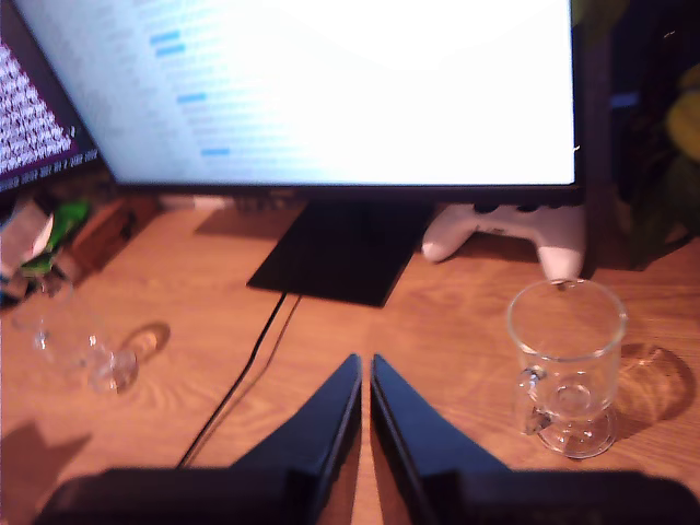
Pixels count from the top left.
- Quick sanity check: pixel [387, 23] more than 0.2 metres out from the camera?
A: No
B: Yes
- B
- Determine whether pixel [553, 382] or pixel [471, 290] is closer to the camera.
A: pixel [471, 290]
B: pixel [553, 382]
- B
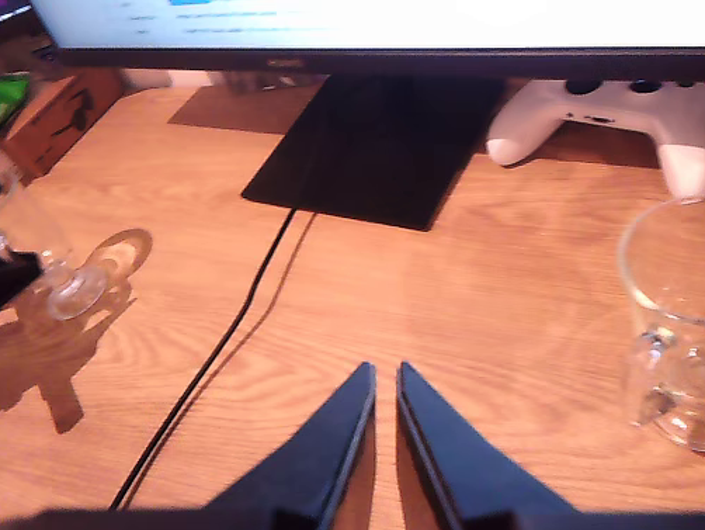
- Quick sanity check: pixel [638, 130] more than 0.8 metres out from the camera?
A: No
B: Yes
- A
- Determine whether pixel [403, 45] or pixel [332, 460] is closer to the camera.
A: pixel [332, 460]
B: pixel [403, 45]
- A
